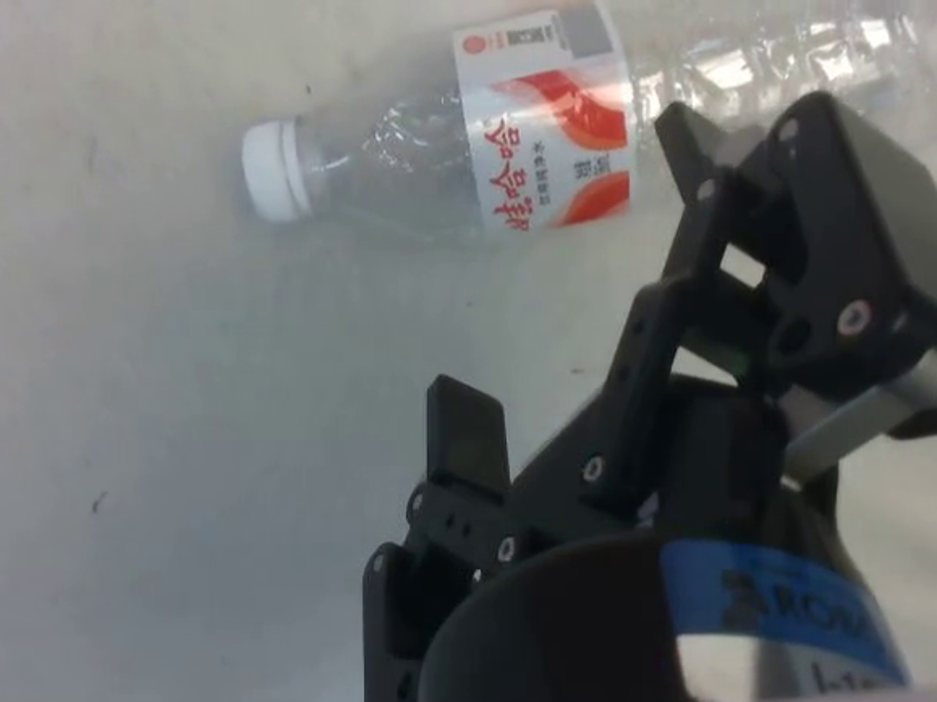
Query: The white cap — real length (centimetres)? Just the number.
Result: 3.1
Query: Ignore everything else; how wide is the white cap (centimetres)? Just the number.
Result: 1.8
